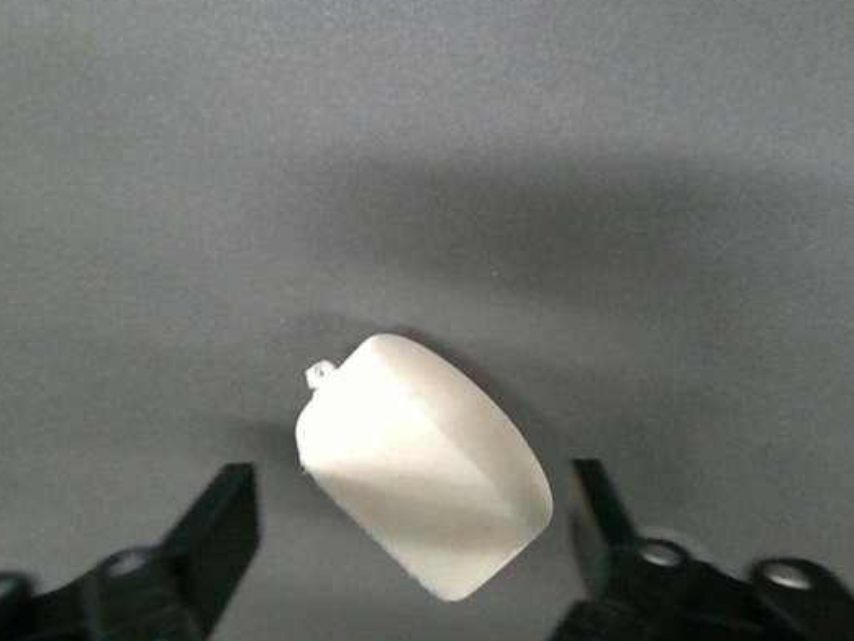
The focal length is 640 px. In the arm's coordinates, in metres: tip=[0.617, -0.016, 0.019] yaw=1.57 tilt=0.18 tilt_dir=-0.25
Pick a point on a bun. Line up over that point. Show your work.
Bun: at (418, 486)
Where the gripper would land: (416, 511)
Gap right in the picture ≈ 0.003 m
Gap up in the picture ≈ 0.018 m
Picture right, in the arm's axes = (cos(yaw), sin(yaw)) = (cos(1.57), sin(1.57)) = (0.001, 1.000)
Picture up, in the arm's axes = (-sin(yaw), cos(yaw)) = (-1.000, 0.001)
Move = gap right × picture right + gap up × picture up = 0.003 × (0.001, 1.000) + 0.018 × (-1.000, 0.001) = (-0.018, 0.003) m
Target = tip + move = (0.617, -0.016) + (-0.018, 0.003) = (0.599, -0.013) m
Length of the move = √((-0.018)² + 0.003²) = 0.018 m
Already lined up (within 0.02 m)? 0.018 < 0.02, so yes
